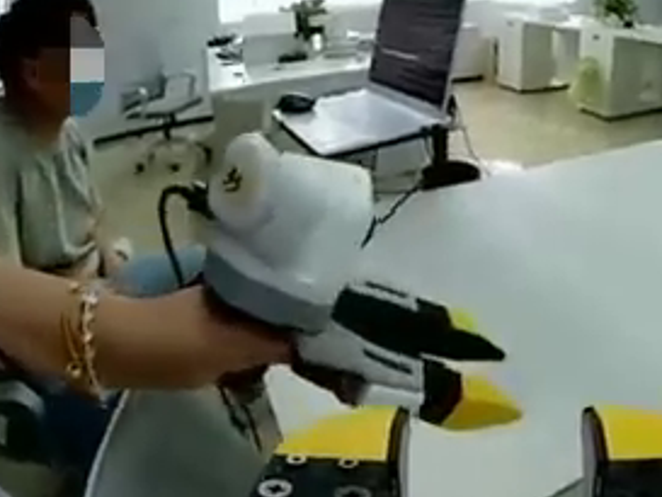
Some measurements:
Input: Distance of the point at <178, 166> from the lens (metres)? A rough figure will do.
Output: 3.69 metres.
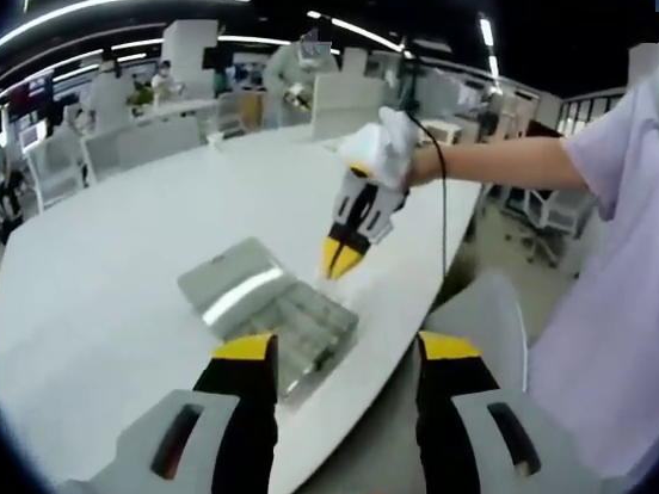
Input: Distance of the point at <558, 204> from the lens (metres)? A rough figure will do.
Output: 1.44 metres.
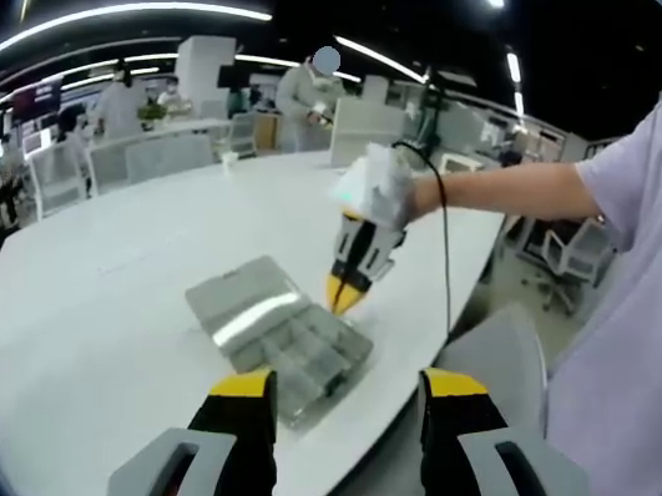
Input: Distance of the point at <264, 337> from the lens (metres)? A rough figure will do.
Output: 0.33 metres.
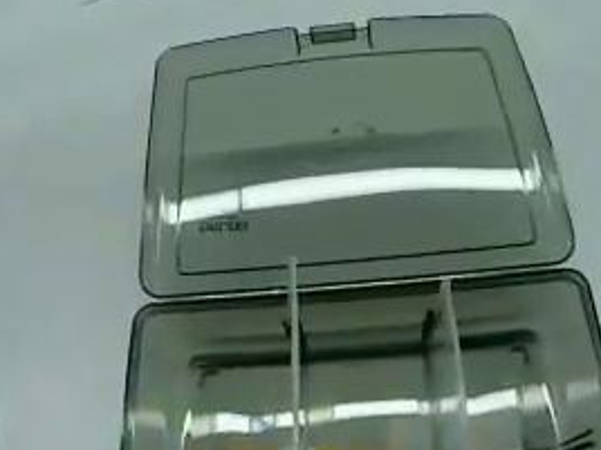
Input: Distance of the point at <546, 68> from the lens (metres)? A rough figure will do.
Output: 0.28 metres.
